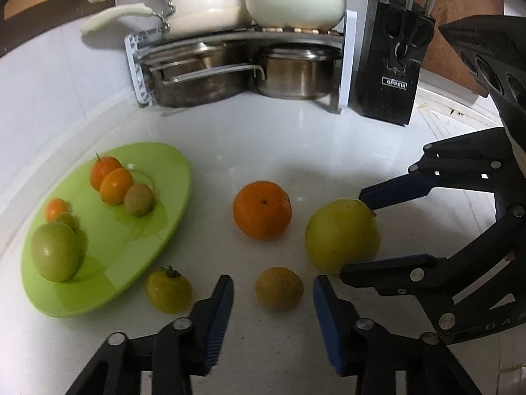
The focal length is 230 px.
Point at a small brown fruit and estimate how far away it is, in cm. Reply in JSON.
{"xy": [279, 293], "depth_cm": 12.4}
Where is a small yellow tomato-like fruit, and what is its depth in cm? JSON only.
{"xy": [169, 290], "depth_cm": 12.1}
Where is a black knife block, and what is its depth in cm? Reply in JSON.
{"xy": [392, 77], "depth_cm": 26.3}
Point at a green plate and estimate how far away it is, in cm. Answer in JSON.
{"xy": [164, 178], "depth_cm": 20.2}
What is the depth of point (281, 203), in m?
0.15
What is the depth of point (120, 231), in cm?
17.0
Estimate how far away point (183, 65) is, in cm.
28.4
